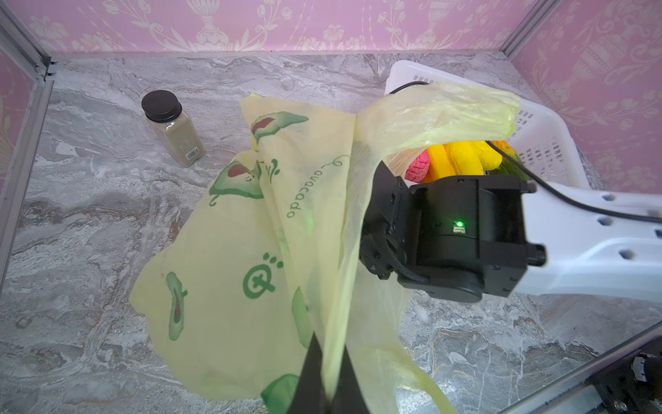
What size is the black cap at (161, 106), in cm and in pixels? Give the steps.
Real size ≈ 4.2 cm
Opposite edges: (154, 90), (168, 121)
Apparent size = sqrt((168 - 154)^2 + (121 - 90)^2) = 34 px
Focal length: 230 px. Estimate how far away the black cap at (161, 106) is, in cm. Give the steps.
Depth = focal length * real size / apparent size = 230 * 4.2 / 34 = 28.4 cm
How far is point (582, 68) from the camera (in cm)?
61.1
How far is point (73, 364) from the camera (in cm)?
26.3
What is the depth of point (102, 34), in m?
0.455
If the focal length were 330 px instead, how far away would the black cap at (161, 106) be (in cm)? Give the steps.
Depth = focal length * real size / apparent size = 330 * 4.2 / 34 = 40.8 cm
